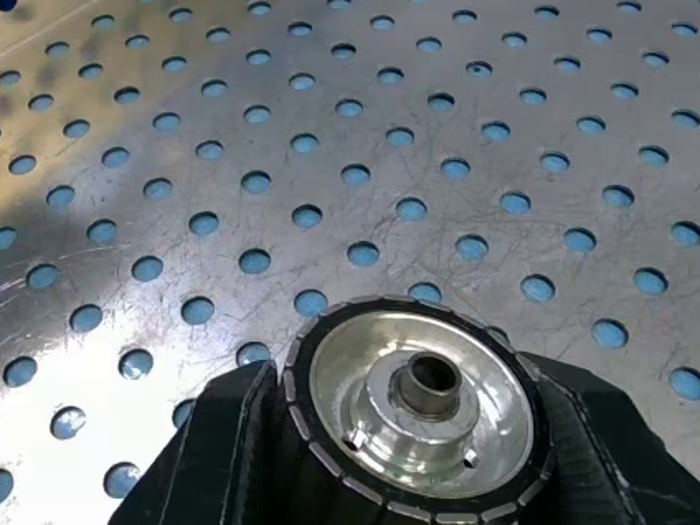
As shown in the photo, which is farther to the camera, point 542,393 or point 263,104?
point 263,104

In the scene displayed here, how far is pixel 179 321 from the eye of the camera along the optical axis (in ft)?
0.395

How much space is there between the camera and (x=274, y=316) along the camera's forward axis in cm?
12.2

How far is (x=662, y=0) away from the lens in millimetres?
188

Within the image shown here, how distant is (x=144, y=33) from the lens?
17.6 cm

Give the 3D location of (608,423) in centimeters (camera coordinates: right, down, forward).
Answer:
(3.0, 1.9, 7.6)

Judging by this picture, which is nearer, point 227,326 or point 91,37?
point 227,326

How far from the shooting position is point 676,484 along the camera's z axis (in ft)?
0.218

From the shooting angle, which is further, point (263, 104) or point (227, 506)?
point (263, 104)

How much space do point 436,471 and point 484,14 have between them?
0.465 ft

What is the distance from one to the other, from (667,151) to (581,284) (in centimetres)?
4.5

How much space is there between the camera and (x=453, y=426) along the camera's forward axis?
0.078 m

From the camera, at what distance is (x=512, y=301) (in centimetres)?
12.6

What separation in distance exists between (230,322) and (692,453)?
0.271ft

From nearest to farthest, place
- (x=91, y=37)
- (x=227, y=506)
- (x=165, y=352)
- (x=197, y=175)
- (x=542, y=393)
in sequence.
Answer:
(x=227, y=506), (x=542, y=393), (x=165, y=352), (x=197, y=175), (x=91, y=37)

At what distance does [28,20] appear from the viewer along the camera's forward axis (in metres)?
0.173

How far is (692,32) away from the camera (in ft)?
0.598

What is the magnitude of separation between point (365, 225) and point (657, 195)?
0.063 metres

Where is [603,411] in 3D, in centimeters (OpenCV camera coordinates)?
(3.0, 1.8, 7.8)

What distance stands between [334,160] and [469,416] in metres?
0.082

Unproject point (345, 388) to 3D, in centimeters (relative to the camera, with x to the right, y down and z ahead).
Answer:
(-0.1, 1.7, 8.7)

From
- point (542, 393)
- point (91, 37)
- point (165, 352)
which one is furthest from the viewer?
point (91, 37)

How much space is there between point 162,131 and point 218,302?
0.169ft
